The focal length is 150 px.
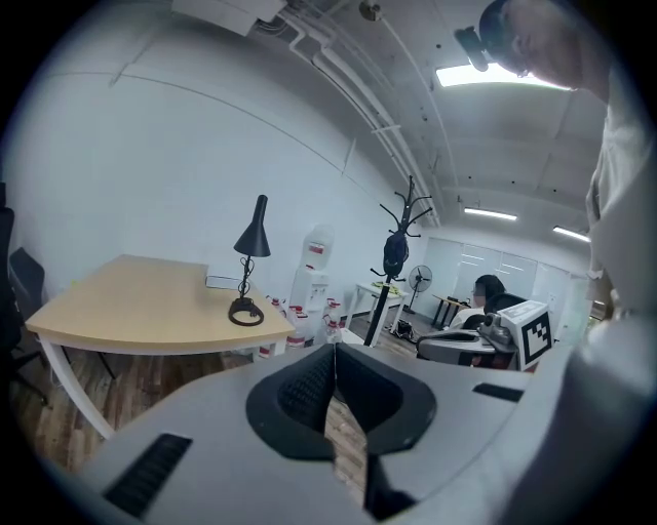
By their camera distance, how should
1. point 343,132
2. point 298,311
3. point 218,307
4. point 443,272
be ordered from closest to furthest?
1. point 218,307
2. point 298,311
3. point 343,132
4. point 443,272

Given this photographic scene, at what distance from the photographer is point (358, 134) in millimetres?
1886

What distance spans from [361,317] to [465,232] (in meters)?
4.03

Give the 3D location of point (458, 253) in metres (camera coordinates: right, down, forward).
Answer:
(3.814, -0.280, 3.824)

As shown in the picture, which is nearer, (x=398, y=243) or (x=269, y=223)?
(x=398, y=243)

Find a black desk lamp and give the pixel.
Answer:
[248,265]

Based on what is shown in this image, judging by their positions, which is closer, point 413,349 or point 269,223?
point 269,223

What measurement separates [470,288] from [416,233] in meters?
2.28

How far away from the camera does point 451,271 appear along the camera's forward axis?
3.91 meters

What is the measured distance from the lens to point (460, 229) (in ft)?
12.53

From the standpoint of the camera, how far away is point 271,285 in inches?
62.24

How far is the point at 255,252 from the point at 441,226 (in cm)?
542.3

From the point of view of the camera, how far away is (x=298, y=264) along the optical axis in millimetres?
1753

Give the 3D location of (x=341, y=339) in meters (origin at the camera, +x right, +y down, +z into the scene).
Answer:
(0.105, 0.702, 1.325)

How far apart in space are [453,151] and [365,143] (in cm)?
208.1

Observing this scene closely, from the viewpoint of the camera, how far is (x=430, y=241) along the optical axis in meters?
4.43

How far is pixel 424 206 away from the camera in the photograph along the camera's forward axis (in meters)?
3.22

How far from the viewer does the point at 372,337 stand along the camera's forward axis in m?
1.12

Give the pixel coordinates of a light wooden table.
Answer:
[133,304]
